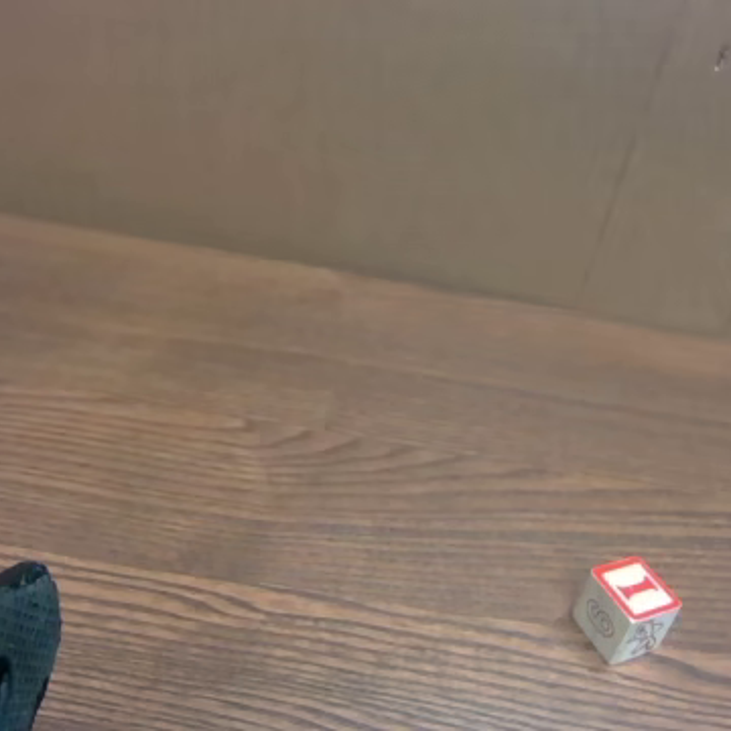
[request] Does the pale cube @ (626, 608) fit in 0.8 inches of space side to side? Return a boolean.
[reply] False
